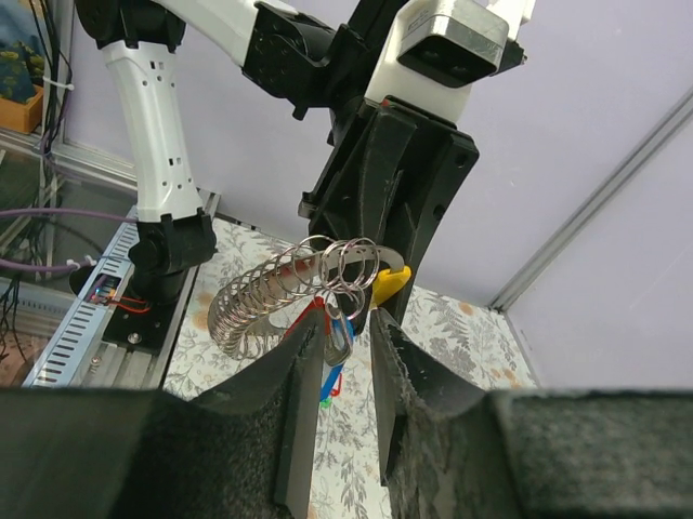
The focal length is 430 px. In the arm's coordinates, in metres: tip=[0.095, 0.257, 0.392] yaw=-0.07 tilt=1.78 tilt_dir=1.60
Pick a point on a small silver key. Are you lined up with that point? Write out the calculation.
Small silver key: pixel (337, 342)
Where the gripper would land if it went straight down: below the image
Offset right in the image ≈ 0.007 m
Offset up in the image ≈ 0.014 m
Image right, in the arm's axes = (cos(yaw), sin(yaw)) = (cos(-0.07), sin(-0.07)) = (0.998, -0.070)
Image up, in the arm's axes = (-sin(yaw), cos(yaw)) = (0.070, 0.998)
Move = offset right * image right + offset up * image up = 0.007 * (0.998, -0.070) + 0.014 * (0.070, 0.998) = (0.008, 0.013) m
Goal = tip + move = (0.095, 0.257) + (0.008, 0.013) = (0.103, 0.270) m
Distance to move = sqrt(0.008^2 + 0.013^2) = 0.015 m
Lined up (within 0.02 m)? 0.015 < 0.02, so yes
